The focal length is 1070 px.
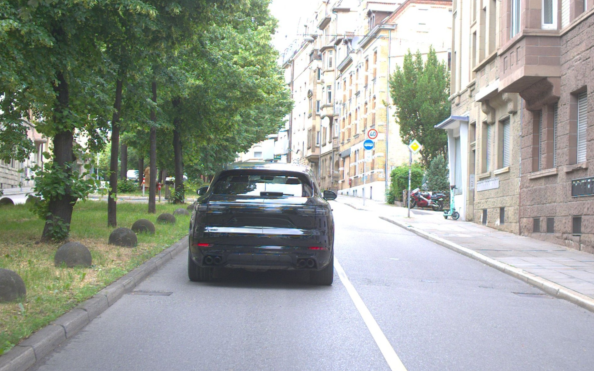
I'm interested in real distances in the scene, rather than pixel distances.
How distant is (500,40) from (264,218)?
64.2 ft

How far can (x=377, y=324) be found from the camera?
36.8ft

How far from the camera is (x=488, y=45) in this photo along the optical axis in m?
32.9

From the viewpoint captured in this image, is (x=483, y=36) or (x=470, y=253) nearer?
(x=470, y=253)

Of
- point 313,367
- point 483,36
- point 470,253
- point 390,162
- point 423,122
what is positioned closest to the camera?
point 313,367

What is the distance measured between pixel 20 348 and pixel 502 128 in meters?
26.3

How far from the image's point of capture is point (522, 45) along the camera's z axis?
85.6 ft

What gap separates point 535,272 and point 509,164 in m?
14.6

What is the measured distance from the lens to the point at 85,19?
53.6 feet

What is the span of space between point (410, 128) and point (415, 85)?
9.02 ft

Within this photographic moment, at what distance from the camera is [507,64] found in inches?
1182

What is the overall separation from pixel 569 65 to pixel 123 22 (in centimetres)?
1147

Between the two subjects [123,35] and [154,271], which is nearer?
[154,271]

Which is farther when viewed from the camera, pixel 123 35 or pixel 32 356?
pixel 123 35

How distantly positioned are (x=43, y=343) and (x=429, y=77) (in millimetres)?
52579

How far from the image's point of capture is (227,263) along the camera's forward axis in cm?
1410

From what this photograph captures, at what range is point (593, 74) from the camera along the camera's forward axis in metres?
23.0

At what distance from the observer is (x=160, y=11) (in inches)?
636

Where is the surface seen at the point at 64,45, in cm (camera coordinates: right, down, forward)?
(-354, -212, 1633)

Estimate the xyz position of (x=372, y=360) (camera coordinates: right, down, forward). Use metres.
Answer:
(0.63, 1.44, 8.89)

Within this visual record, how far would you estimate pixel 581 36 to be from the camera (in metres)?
24.1

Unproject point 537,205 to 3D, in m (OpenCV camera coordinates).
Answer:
(6.29, 0.51, 28.04)

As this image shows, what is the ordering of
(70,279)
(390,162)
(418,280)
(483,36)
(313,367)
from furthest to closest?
(390,162), (483,36), (418,280), (70,279), (313,367)
